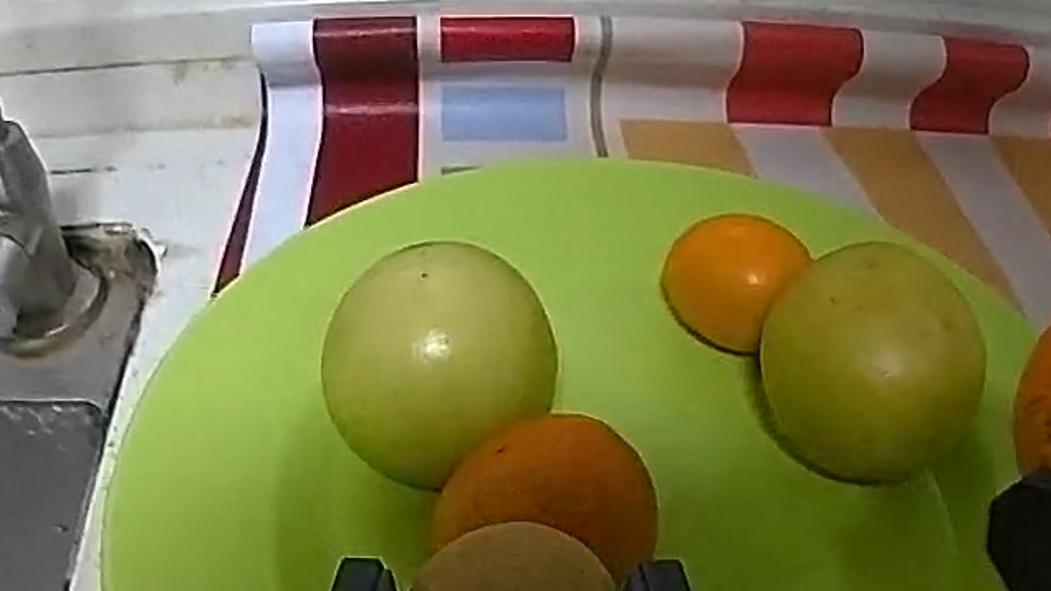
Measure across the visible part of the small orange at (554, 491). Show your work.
Real size ~ 3.7 cm
Opposite edges: (451, 476), (657, 507)
Size in pixels = sqrt((657 - 451)**2 + (507 - 476)**2) = 208 px
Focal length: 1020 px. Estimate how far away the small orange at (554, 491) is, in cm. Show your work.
Distance from the camera = focal length * real size / size in pixels = 1020 * 3.7 / 208 = 18.1 cm
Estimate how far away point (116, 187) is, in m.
0.309
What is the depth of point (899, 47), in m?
0.316
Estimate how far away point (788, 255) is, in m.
0.233
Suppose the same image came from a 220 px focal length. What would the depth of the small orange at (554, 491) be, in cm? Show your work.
Distance from the camera = focal length * real size / size in pixels = 220 * 3.7 / 208 = 3.9 cm
